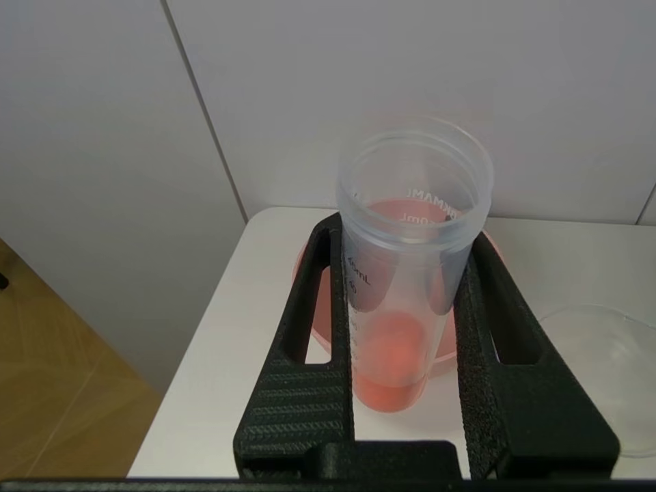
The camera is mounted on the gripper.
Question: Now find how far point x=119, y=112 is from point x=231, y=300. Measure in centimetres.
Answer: 20.2

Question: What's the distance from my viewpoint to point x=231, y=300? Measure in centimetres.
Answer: 41.3

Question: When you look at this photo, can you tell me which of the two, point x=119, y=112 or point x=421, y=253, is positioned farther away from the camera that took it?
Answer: point x=119, y=112

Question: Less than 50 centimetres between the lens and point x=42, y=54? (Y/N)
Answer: Y

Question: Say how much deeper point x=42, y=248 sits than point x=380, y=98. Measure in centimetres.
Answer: 26.3

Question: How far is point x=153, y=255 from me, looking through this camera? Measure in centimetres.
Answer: 59.2

